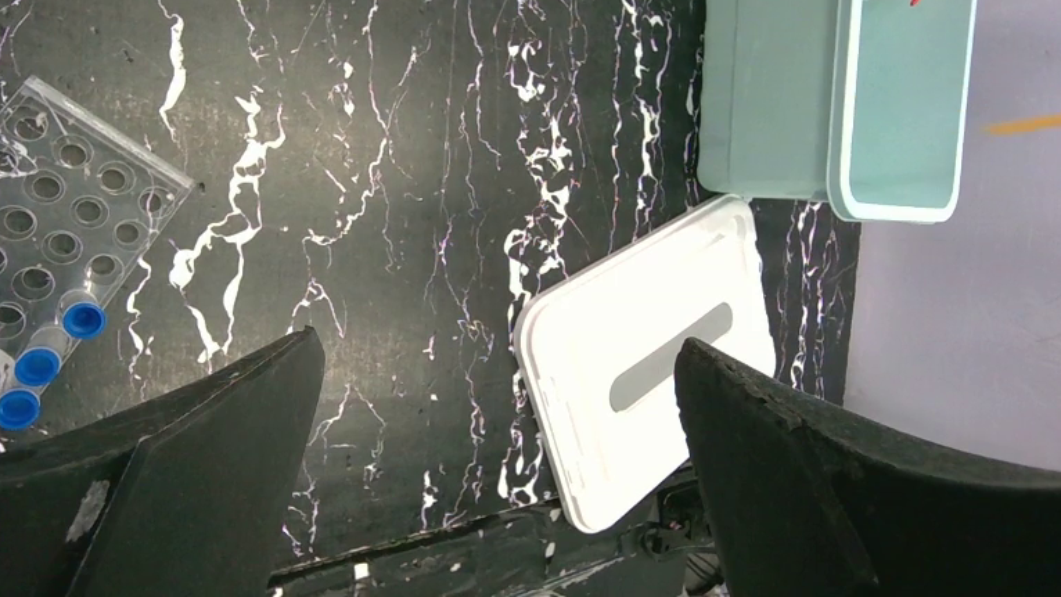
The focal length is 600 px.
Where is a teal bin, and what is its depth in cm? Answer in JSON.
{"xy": [838, 69], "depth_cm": 41.6}
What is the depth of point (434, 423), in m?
0.415
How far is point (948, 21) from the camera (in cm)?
52.7
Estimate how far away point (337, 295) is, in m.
0.366
